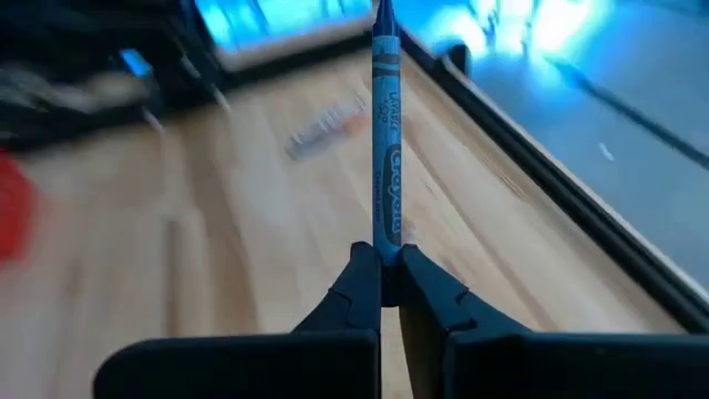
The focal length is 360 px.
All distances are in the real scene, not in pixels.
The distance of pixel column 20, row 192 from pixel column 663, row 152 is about 204.1 cm.
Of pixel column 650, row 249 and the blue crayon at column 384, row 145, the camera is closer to the blue crayon at column 384, row 145.
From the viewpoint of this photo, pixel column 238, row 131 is 51.3 cm away.
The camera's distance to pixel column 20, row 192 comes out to 44.8 cm.
